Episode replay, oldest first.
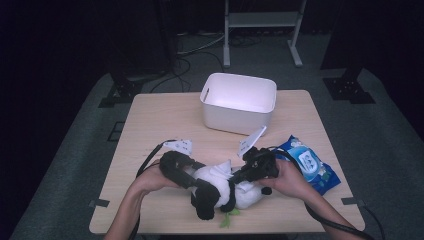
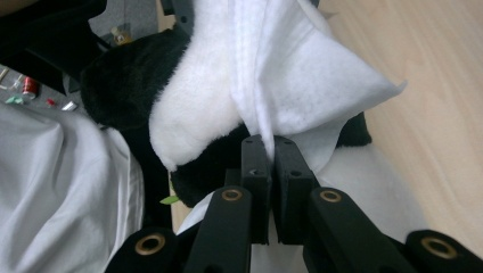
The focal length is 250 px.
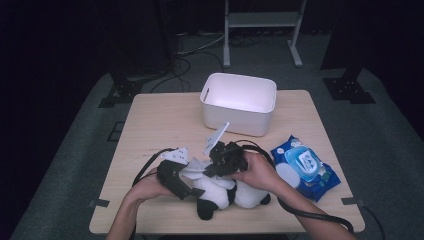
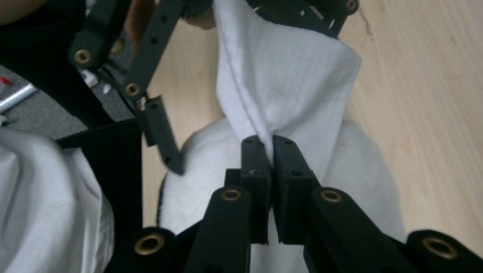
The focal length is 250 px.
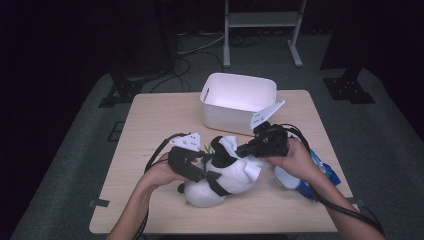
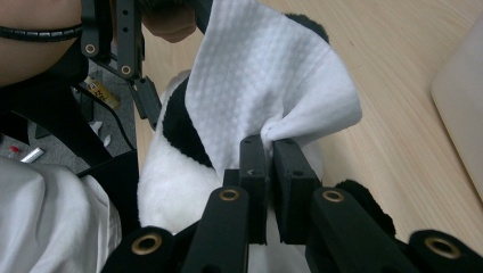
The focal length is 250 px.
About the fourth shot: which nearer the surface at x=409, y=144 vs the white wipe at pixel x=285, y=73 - the white wipe at pixel x=285, y=73
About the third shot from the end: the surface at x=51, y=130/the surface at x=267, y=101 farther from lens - the surface at x=51, y=130
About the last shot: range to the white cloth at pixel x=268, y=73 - 10.6 centimeters
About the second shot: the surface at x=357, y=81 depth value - 10.7 centimeters
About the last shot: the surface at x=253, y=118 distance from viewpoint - 11.1 centimeters
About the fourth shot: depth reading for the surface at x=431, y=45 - 26.2 centimeters
